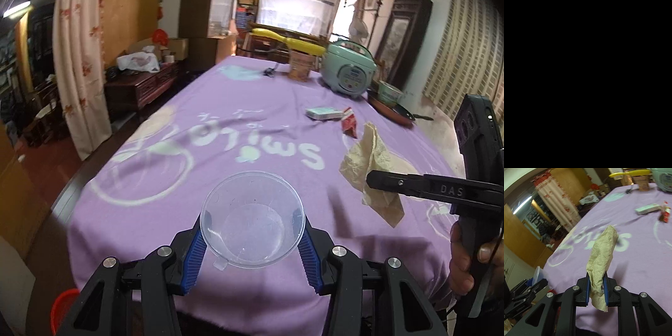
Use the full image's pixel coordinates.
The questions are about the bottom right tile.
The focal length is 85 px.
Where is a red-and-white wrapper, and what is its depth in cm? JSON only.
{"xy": [665, 215], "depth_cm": 19.3}
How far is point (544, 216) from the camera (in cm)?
298.6
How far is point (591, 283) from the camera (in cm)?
10.1
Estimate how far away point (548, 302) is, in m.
0.053
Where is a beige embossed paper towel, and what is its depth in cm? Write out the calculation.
Pixel: (602, 256)
Edges: (586, 265), (608, 268)
Size in the image = sqrt((608 - 586)**2 + (268 - 265)**2) = 22 px
Physical size ~ 2.9 cm
Distance from the camera = focal length * physical size / size in the image = 85 * 2.9 / 22 = 11.2 cm
